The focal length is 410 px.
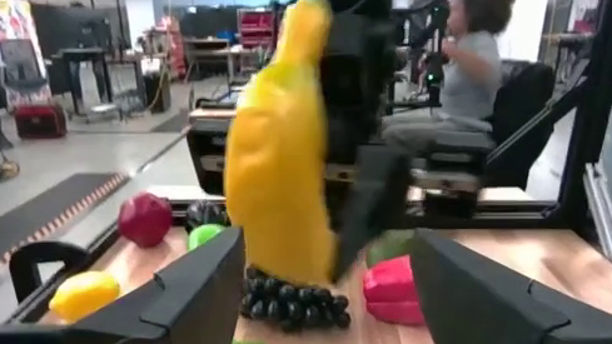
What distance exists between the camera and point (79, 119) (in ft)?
17.341

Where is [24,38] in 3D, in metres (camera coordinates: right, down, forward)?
(-3.366, -1.599, 4.752)

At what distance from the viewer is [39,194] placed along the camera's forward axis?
3.088 m

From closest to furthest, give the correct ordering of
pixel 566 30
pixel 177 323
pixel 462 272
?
pixel 177 323
pixel 462 272
pixel 566 30

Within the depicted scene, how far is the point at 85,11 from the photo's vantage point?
5.046 metres

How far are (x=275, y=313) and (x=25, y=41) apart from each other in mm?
5712

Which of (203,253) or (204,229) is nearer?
(203,253)

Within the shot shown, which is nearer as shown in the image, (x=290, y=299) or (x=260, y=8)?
(x=290, y=299)

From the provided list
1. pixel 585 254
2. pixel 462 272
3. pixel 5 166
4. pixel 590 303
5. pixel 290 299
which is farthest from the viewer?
pixel 5 166

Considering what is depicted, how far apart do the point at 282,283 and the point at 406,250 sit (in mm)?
159

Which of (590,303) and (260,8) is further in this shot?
(260,8)

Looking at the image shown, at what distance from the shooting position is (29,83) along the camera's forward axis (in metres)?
4.833

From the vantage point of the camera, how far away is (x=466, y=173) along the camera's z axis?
0.237m

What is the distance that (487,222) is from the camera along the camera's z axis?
0.654m

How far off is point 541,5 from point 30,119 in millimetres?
5974

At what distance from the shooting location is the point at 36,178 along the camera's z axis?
3.448m

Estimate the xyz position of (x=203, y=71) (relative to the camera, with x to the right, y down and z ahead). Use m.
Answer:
(-1.405, -1.366, 5.525)

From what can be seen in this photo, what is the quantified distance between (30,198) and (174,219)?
3.027 metres

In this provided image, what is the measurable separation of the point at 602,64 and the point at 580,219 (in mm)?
236

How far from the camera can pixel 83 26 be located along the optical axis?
5.080 m

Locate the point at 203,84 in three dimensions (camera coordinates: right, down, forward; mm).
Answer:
(-1413, -1201, 5556)

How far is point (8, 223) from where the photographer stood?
2.632m

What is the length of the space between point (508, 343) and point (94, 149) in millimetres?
4767
